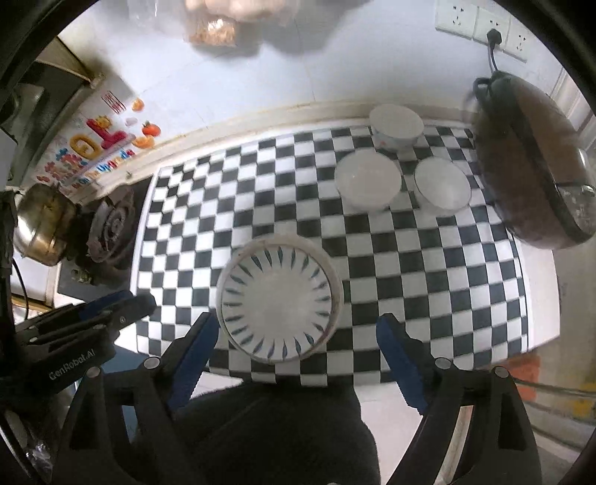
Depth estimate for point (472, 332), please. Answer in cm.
29.4 centimetres
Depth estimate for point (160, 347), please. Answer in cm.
39.4 centimetres
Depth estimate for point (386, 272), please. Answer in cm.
35.7 centimetres
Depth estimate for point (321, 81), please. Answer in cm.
39.8 centimetres
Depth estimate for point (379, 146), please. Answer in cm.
42.7 centimetres
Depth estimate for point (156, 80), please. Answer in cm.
33.3 centimetres
